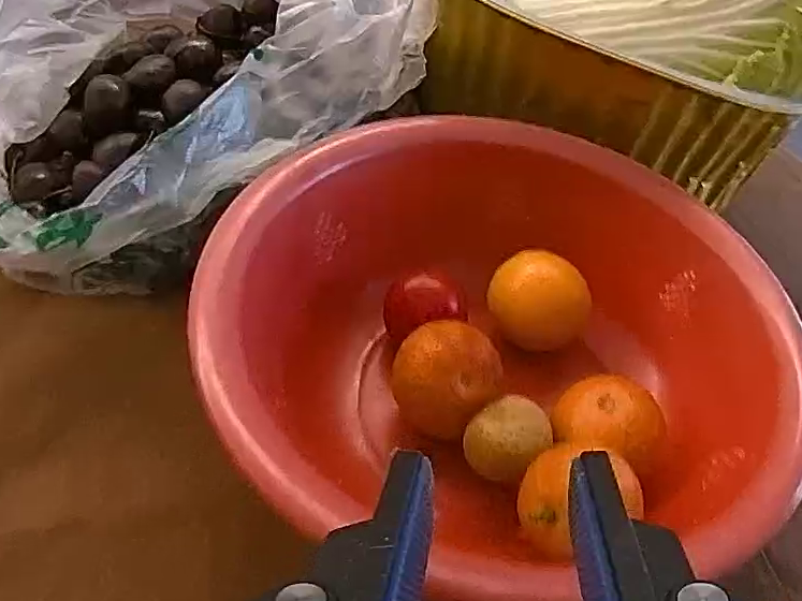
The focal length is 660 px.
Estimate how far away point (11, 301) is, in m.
0.215
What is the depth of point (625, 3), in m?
0.279
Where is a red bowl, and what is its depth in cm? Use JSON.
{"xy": [289, 341], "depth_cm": 20.3}
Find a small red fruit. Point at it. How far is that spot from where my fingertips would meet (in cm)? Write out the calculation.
Where the fingertips would meet: at (497, 478), depth ≈ 13.1 cm
Small red fruit: at (420, 298), depth ≈ 22.8 cm
Ahead = object depth − fingertip depth = 22.8 − 13.1 = 9.7 cm
Right of the fingertips ≈ -2.7 cm
Down from the fingertips ≈ -3.7 cm
Total distance = √(ahead² + right² + down²) = √(9.7² + (-2.7)² + (-3.7)²) = 10.7 cm
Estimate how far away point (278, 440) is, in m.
0.148
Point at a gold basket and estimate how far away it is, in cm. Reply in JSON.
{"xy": [497, 61], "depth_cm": 27.6}
